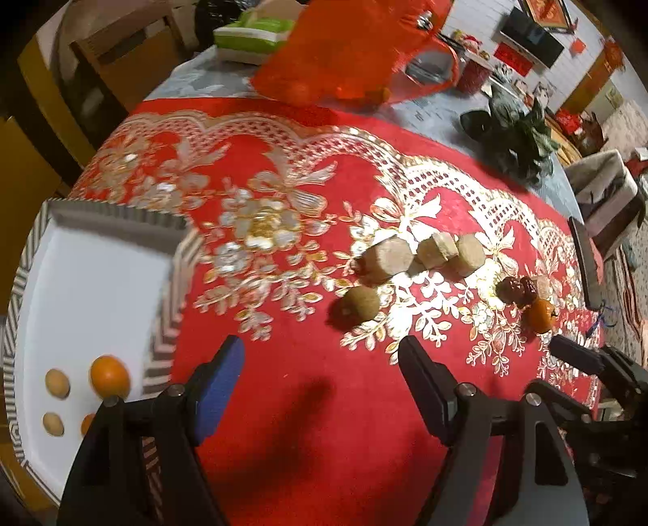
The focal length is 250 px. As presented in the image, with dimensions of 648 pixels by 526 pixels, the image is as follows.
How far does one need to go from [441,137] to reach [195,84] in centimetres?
36.0

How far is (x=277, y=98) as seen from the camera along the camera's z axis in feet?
0.761

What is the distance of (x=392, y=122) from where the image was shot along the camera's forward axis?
26.1cm

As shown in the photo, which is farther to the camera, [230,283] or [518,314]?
[518,314]

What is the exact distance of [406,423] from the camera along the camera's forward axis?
14.9 centimetres

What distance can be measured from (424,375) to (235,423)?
0.415ft

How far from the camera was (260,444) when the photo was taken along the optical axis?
0.440 feet

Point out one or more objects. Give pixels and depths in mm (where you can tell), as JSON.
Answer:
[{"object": "red embroidered cloth", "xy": [284, 405], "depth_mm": 146}, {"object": "striped tray", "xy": [174, 291], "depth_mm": 134}, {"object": "kiwi", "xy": [359, 306], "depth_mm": 154}, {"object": "orange fruit", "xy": [109, 376]}]

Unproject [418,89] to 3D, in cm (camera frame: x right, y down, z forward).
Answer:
(12.1, -23.0, 23.3)

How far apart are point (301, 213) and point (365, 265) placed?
0.064 m

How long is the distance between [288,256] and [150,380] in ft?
0.417

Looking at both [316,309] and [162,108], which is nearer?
[316,309]

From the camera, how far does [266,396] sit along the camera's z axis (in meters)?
0.146

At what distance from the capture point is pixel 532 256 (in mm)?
216

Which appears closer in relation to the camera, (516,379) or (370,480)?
(370,480)

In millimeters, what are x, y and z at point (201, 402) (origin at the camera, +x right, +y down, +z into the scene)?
(-40, 43, 67)

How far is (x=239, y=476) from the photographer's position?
123 millimetres

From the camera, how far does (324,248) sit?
18.5cm
